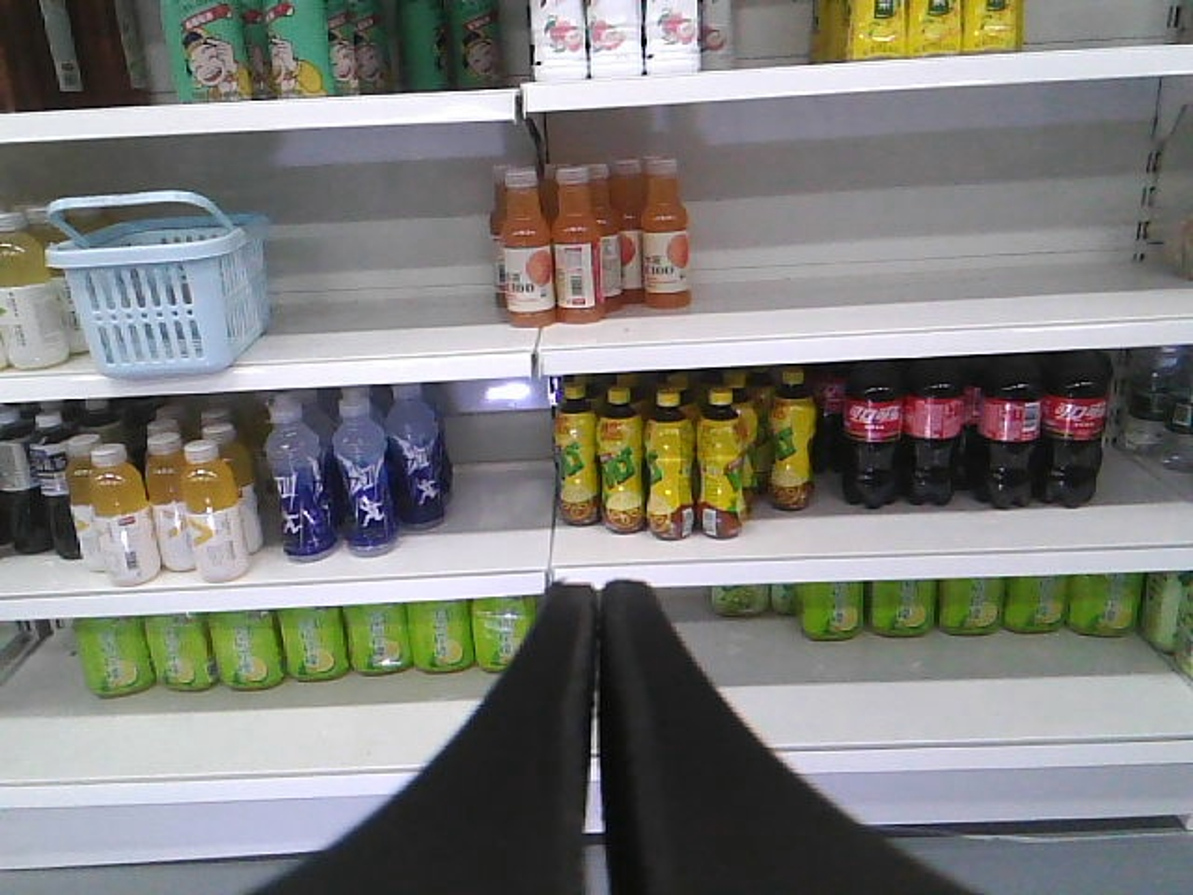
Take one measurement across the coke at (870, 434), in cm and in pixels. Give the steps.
Physical size: about 7.2 cm
Edge pixels: (846, 433), (900, 436)
Size in pixels = sqrt((900 - 846)^2 + (436 - 433)^2) = 54 px
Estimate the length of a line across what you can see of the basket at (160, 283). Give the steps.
Physical size: about 24.0 cm
Edge pixels: (70, 286), (266, 281)
Size in pixels = sqrt((266 - 70)^2 + (286 - 281)^2) = 196 px
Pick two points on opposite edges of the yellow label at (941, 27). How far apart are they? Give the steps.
Physical size: about 5.8 cm
Edge pixels: (908, 27), (960, 27)
Size in pixels = 960 - 908 = 52 px
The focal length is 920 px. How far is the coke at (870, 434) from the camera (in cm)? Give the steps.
Depth = focal length * physical size / size in pixels = 920 * 7.2 / 54 = 122.7 cm
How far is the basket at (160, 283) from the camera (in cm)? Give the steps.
Depth = focal length * physical size / size in pixels = 920 * 24.0 / 196 = 112.7 cm
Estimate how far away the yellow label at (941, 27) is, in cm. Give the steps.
Depth = focal length * physical size / size in pixels = 920 * 5.8 / 52 = 102.6 cm
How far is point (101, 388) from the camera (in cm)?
110.2
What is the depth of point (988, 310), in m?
1.149
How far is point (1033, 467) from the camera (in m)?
1.282
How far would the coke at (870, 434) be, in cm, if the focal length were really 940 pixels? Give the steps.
Depth = focal length * physical size / size in pixels = 940 * 7.2 / 54 = 125.3 cm
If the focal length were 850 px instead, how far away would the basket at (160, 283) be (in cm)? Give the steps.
Depth = focal length * physical size / size in pixels = 850 * 24.0 / 196 = 104.1 cm
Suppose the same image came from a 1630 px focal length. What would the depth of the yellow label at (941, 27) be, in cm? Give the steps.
Depth = focal length * physical size / size in pixels = 1630 * 5.8 / 52 = 181.8 cm
